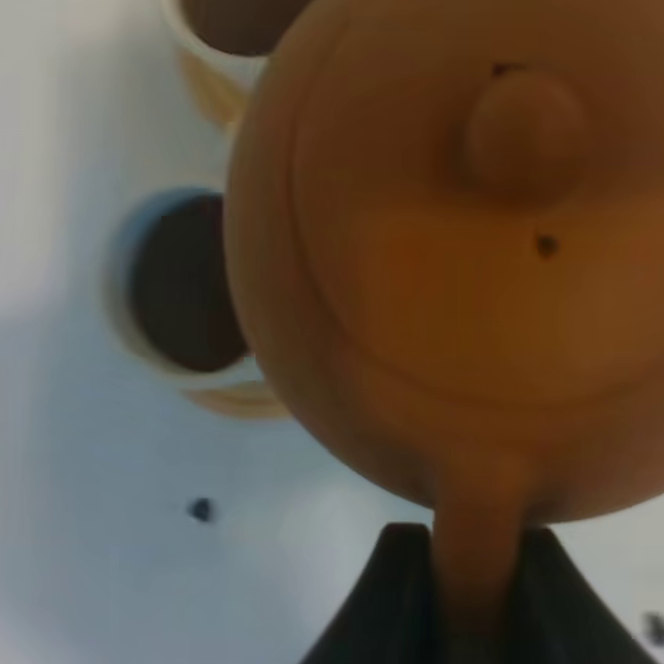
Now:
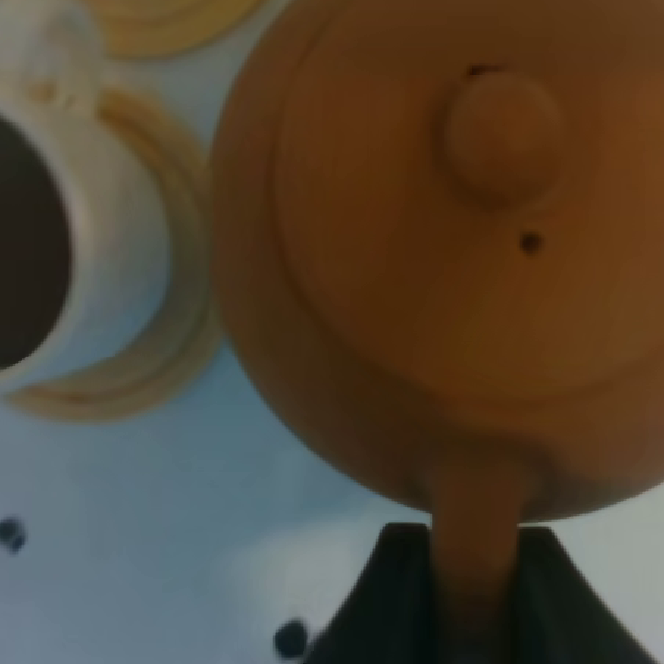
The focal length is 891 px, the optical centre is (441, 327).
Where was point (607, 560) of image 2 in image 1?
out of view
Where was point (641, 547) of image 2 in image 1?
out of view
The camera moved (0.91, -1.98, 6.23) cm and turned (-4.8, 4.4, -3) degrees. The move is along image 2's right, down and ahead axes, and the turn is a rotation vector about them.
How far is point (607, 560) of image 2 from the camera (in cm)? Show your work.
Match in image 1: out of view, so can't triangulate
Estimated depth: about 20.9 cm
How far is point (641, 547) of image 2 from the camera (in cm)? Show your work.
Match in image 1: out of view, so can't triangulate
Estimated depth: about 20.8 cm
